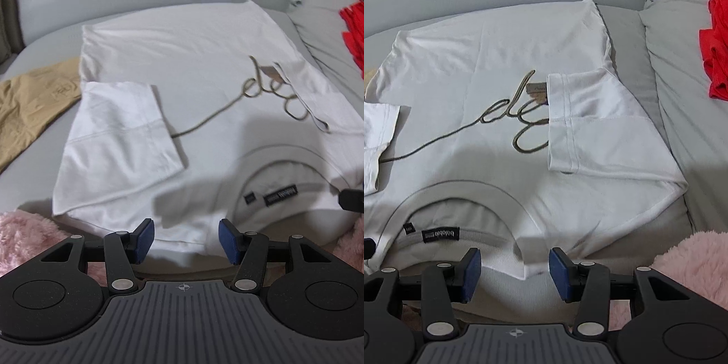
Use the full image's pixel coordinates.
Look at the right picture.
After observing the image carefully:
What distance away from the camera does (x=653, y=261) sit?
0.655 ft

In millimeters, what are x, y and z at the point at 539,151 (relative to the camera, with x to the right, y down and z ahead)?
(-6, -29, 245)

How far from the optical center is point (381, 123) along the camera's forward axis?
11.31 inches

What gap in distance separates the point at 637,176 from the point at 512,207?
0.379 ft

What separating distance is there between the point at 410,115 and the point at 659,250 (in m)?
0.33

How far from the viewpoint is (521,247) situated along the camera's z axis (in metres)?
0.19

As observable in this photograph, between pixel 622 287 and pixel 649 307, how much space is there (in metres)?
0.02

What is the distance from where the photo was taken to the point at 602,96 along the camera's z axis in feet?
0.93

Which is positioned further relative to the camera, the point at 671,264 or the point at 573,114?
the point at 573,114

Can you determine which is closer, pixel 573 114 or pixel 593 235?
pixel 593 235

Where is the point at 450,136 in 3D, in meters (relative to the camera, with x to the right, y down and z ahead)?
(-0.104, -0.050, 0.268)

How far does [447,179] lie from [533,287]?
0.13 m

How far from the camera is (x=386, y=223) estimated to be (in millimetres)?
211

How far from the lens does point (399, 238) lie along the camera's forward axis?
8.03 inches

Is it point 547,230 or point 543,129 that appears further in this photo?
point 543,129

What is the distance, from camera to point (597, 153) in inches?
9.38

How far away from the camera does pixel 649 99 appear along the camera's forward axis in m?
0.33

